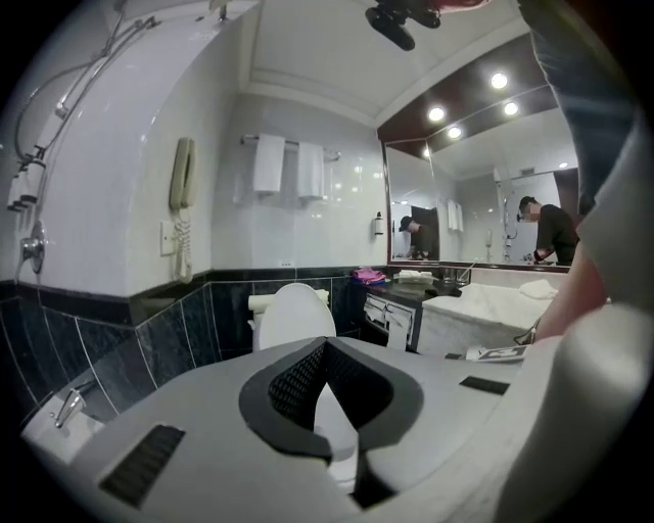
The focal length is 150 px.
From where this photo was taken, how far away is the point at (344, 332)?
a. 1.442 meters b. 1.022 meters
b
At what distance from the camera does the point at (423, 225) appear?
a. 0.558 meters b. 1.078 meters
b
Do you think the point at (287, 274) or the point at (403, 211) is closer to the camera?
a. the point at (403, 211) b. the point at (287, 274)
b
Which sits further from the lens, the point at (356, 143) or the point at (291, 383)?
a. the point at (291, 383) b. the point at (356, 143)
b
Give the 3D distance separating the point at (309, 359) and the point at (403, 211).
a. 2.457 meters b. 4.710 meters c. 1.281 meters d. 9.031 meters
c
